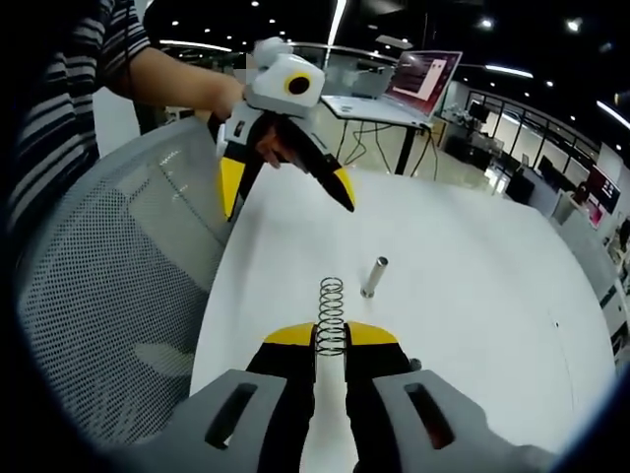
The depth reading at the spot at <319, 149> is 0.223 m.
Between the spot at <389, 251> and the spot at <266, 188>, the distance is 0.252 m.
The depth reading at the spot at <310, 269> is 0.252 m.
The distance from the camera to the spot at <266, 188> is 0.385 m.
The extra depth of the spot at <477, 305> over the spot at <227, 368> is 0.077 m.
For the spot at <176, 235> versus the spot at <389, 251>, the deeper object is the spot at <389, 251>.
